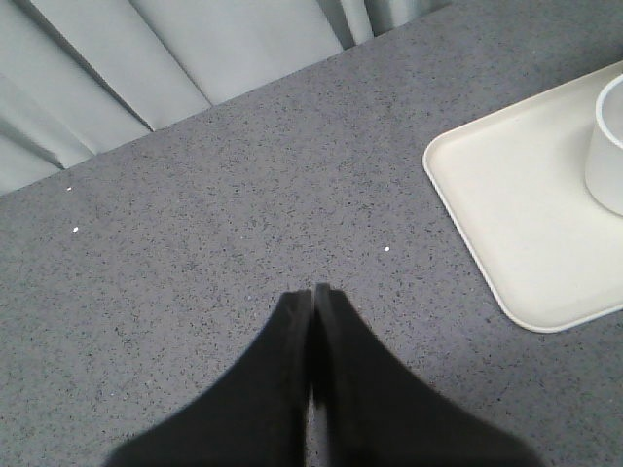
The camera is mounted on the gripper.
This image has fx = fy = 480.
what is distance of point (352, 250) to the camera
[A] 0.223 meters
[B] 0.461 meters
B
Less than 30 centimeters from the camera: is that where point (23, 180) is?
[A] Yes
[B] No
B
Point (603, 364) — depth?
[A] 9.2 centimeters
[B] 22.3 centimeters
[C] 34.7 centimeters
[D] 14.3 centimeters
C
